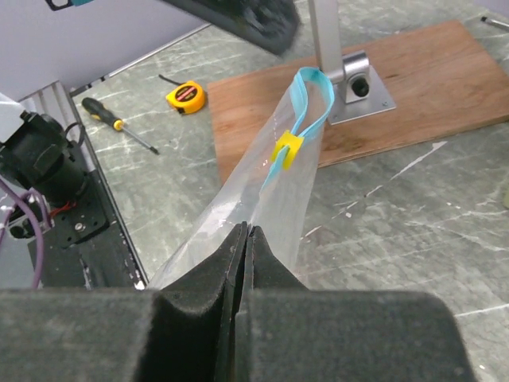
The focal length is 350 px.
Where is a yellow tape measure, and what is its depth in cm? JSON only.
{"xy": [185, 99], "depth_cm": 57.6}
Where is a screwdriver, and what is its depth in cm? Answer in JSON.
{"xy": [94, 107], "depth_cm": 60.0}
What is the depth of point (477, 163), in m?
0.443
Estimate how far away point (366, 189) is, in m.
0.450
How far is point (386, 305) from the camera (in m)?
0.032
